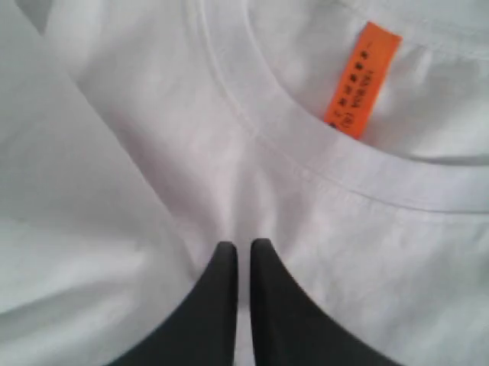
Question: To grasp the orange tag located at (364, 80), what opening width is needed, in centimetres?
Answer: 1.5 cm.

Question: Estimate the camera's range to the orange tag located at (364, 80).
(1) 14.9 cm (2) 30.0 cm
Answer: 1

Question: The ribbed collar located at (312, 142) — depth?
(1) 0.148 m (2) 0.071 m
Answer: 1

